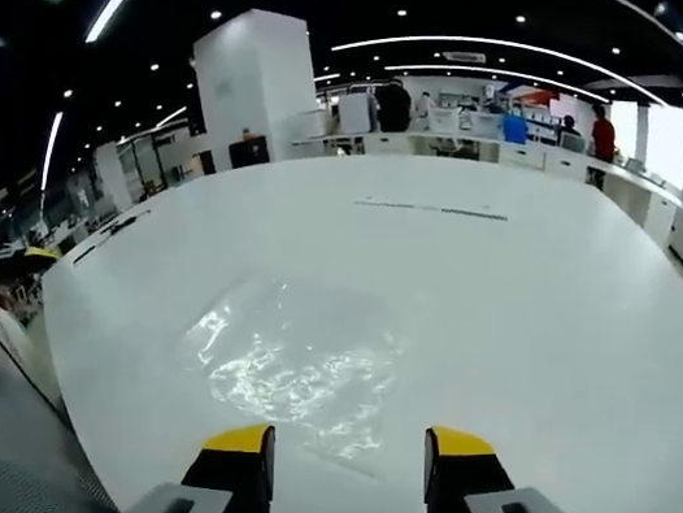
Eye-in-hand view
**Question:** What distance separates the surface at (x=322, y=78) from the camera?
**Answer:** Approximately 524.3 centimetres.

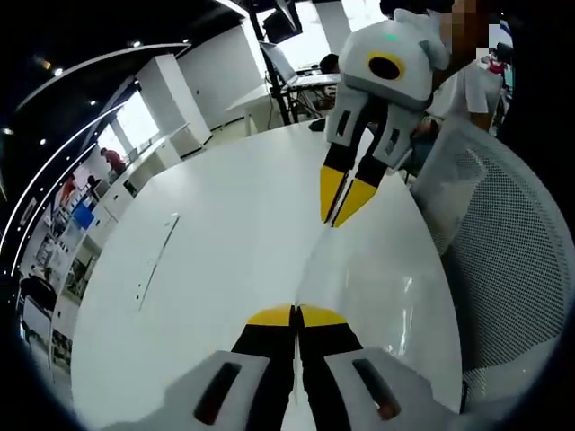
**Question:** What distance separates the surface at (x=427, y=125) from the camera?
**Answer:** Approximately 55.0 centimetres.

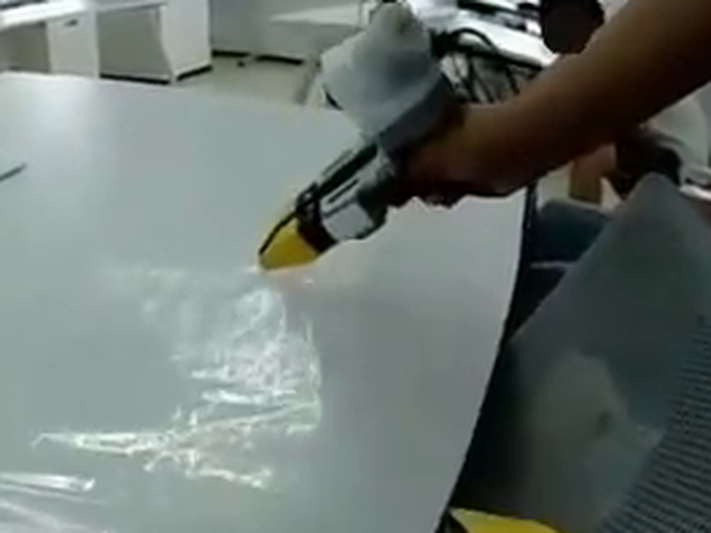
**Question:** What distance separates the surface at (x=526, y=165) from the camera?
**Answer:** Approximately 32.0 centimetres.

